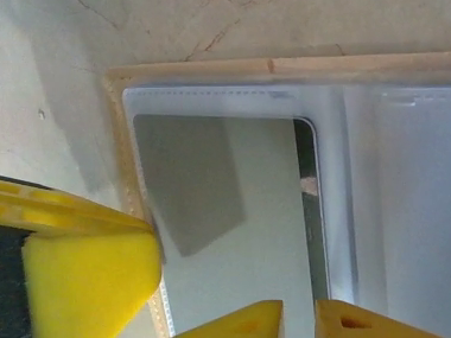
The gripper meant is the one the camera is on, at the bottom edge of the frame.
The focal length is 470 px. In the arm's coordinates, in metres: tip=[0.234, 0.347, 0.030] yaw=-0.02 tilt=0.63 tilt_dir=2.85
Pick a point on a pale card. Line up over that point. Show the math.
Pale card: pixel (260, 254)
Spot straight below the gripper: (344, 282)
Gap right in the picture ≈ -0.025 m
Gap up in the picture ≈ -0.001 m
Picture right, in the arm's axes = (cos(yaw), sin(yaw)) = (cos(-0.02), sin(-0.02)) = (1.000, -0.020)
Picture up, in the arm's axes = (-sin(yaw), cos(yaw)) = (0.020, 1.000)
Move = gap right × picture right + gap up × picture up = -0.025 × (1.000, -0.020) + (-0.001) × (0.020, 1.000) = (-0.025, -0.001) m
New position = tip + move = (0.234, 0.347) + (-0.025, -0.001) = (0.209, 0.346) m
Distance to move = √((-0.025)² + (-0.001)²) = 0.025 m
Lined up to begin with (within 0.02 m)? 0.025 ≥ 0.02, so no
